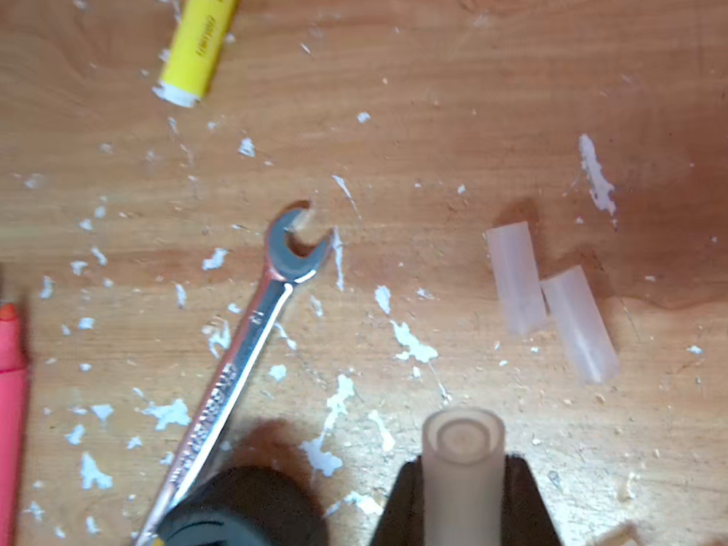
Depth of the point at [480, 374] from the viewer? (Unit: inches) The point at [480, 374] sits about 7.2in away.
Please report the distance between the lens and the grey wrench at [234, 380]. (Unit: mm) About 211mm from the camera.
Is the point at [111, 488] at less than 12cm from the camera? no
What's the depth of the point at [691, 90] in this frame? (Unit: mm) About 147mm.
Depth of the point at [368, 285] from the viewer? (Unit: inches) Its depth is about 7.7in.
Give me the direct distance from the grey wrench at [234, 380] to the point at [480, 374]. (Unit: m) Close to 0.095m.
